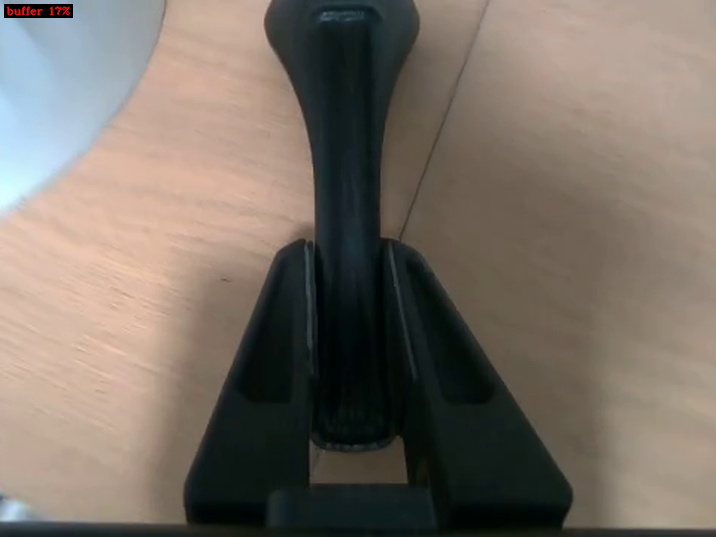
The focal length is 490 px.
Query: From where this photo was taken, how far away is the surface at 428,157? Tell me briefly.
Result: Estimated at 16.3cm.
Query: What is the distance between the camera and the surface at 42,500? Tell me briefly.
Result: Roughly 12.8cm.
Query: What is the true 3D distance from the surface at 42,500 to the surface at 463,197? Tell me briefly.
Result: Around 15.5cm.
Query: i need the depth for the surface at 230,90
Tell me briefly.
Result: The camera is 16.1cm from the surface at 230,90.
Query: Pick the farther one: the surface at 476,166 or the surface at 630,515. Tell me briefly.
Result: The surface at 476,166 is further.
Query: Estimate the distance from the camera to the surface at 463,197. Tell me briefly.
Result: The surface at 463,197 sits about 16.3cm away.
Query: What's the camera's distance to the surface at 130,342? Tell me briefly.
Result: The surface at 130,342 sits about 14.2cm away.
